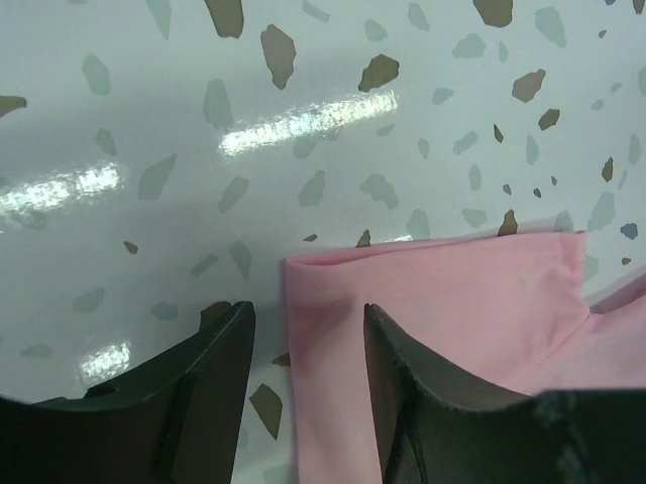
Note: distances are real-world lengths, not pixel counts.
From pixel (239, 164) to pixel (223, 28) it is 5 centimetres.
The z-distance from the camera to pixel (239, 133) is 14 centimetres.
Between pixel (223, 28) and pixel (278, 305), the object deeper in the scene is pixel (278, 305).
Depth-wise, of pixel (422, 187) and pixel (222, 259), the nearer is pixel (222, 259).
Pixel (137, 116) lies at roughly 13 centimetres from the camera.
